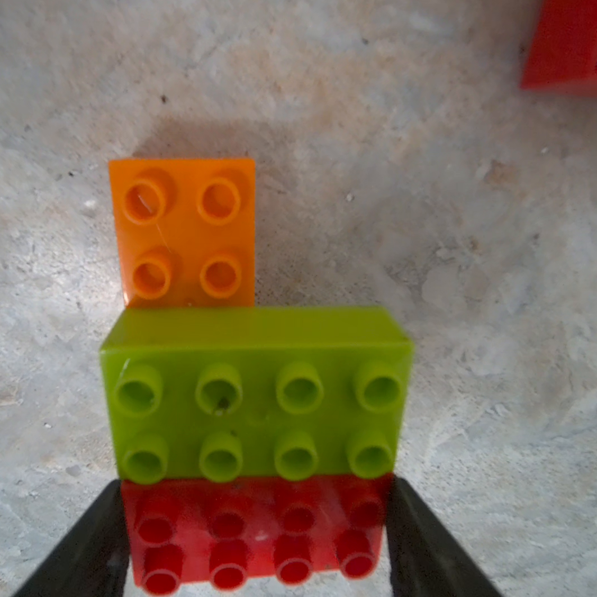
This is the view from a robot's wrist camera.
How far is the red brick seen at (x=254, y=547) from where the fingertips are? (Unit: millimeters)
10 mm
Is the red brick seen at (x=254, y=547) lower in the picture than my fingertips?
yes
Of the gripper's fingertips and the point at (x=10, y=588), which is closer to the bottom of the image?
the point at (x=10, y=588)
